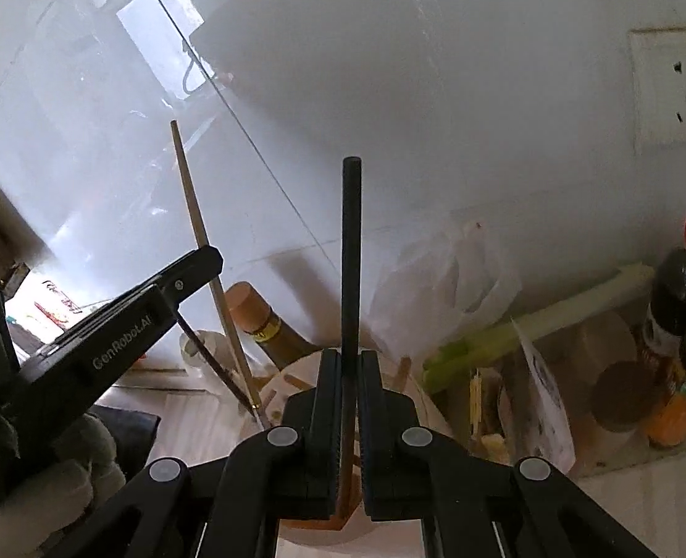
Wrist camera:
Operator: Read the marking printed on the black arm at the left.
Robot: GenRobot.AI
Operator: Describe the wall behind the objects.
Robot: It is a pale, glossy wall with a thin dark seam line and patches of reflected light.
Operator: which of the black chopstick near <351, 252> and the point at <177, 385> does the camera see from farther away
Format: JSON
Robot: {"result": "point at <177, 385>"}
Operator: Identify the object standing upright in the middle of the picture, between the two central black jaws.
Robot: It is a long, thin, dark stick that looks like a chopstick.
